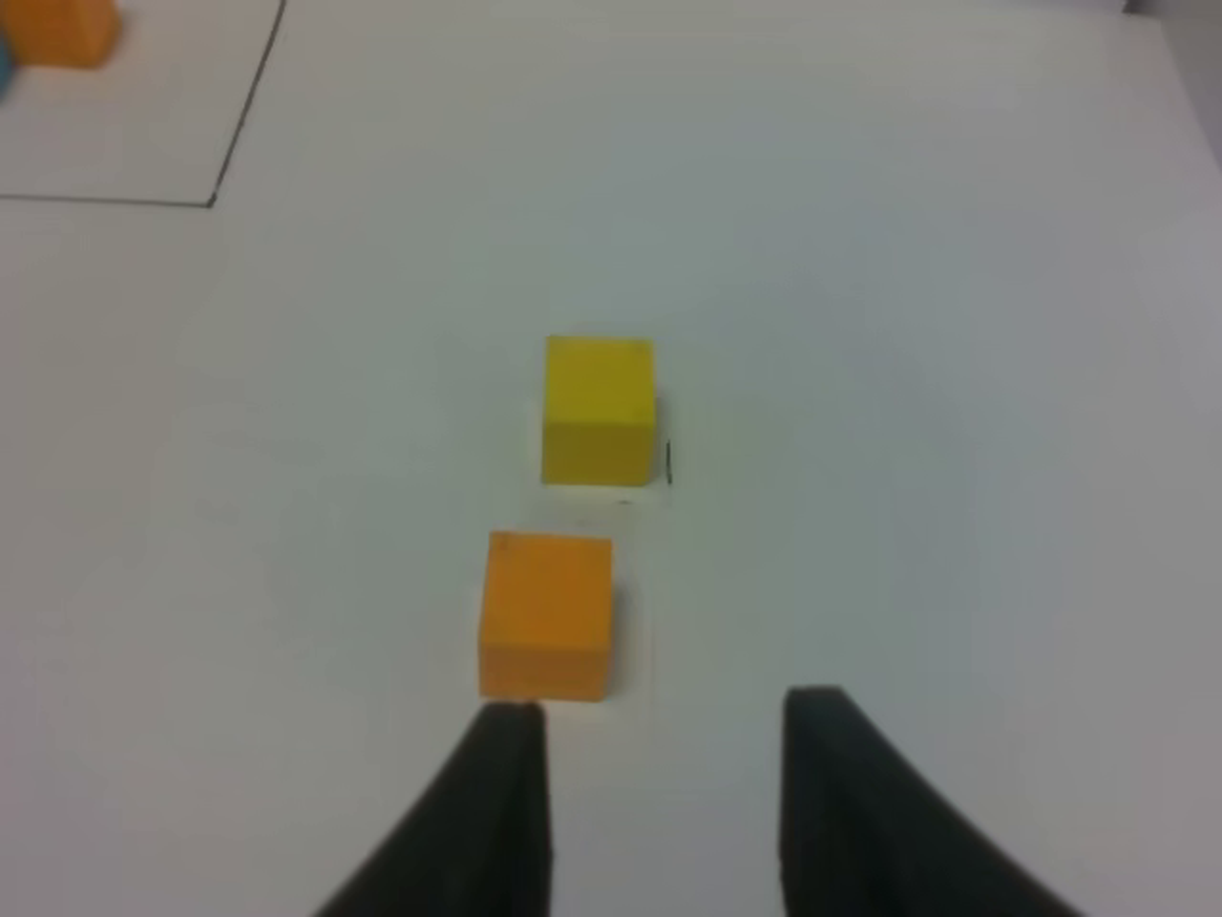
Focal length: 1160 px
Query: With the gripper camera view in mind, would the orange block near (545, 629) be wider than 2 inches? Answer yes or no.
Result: No
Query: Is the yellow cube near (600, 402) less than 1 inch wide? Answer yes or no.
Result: No
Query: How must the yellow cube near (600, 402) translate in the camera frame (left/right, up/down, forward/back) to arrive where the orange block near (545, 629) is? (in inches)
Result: 0.6 inches left, 2.9 inches down and 2.3 inches back
